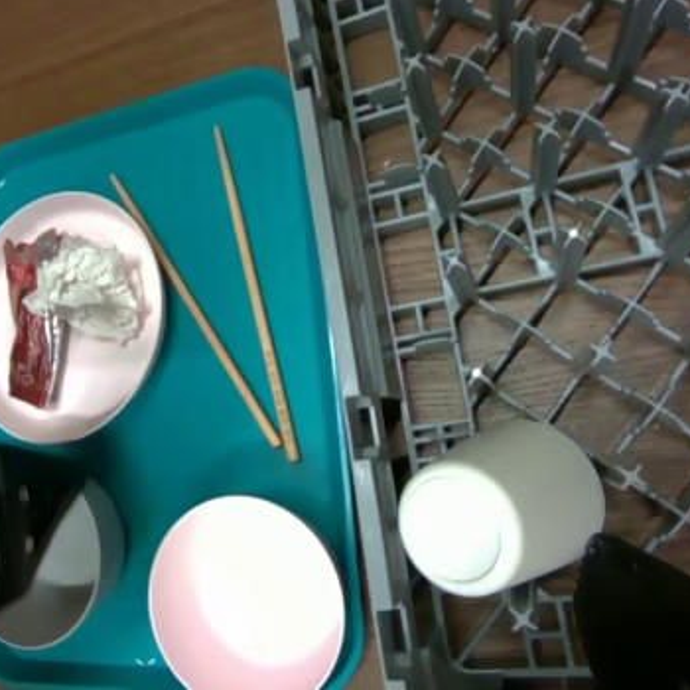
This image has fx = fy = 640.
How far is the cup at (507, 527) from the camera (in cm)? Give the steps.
Physical size ≈ 6.2 cm
Opposite edges: (469, 440), (530, 578)
Size in pixels = √((530 - 469)² + (578 - 440)²) = 151 px
Depth = focal length × physical size / size in pixels = 640 × 6.2 / 151 = 26.3 cm
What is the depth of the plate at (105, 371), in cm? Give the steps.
Physical size ≈ 18.5 cm
Opposite edges: (61, 194), (61, 442)
Size in pixels = 442 - 194 = 248 px
Depth = focal length × physical size / size in pixels = 640 × 18.5 / 248 = 47.7 cm
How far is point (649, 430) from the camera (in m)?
0.332
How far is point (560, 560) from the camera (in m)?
0.286
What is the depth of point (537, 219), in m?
0.366
